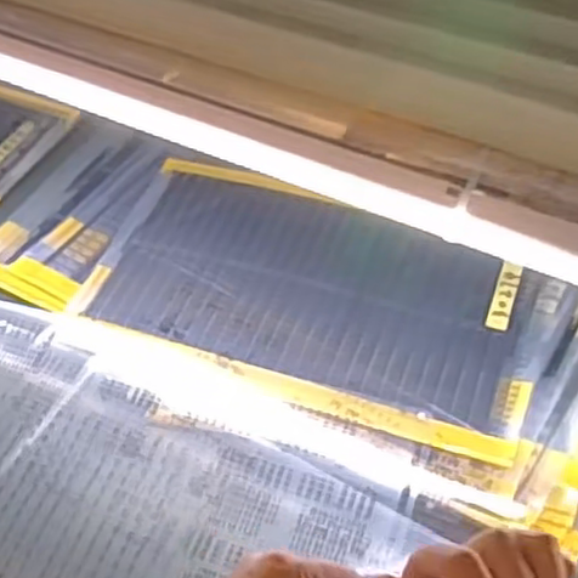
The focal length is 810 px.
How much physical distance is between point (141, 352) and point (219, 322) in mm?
94

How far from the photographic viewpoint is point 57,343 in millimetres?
883

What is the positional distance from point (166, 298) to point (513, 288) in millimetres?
385

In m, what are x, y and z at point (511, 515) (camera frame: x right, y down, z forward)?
(0.203, 0.210, 0.765)

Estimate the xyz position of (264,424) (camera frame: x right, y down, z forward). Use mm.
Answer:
(-26, 138, 823)

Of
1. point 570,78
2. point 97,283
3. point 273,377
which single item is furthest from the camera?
point 97,283

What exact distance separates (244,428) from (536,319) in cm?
34.5

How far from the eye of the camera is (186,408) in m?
0.83

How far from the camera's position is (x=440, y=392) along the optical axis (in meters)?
0.86

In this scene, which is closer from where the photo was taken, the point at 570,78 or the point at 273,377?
the point at 570,78

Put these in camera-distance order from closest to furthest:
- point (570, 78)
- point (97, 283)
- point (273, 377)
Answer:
1. point (570, 78)
2. point (273, 377)
3. point (97, 283)

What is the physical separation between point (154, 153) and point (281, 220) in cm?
20.2

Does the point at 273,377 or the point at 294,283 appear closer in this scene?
the point at 273,377

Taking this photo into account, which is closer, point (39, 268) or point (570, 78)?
point (570, 78)

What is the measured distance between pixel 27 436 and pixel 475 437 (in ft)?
1.48

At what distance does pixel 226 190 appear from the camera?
3.531 ft

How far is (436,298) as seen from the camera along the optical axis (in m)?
0.97

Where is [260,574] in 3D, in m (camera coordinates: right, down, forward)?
(-0.013, 0.142, 0.390)

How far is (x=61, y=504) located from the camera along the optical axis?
74.9cm

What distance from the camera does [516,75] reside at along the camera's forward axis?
0.76 metres

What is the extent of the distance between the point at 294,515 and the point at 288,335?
0.701 ft

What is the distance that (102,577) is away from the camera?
698 mm

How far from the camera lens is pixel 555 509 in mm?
789
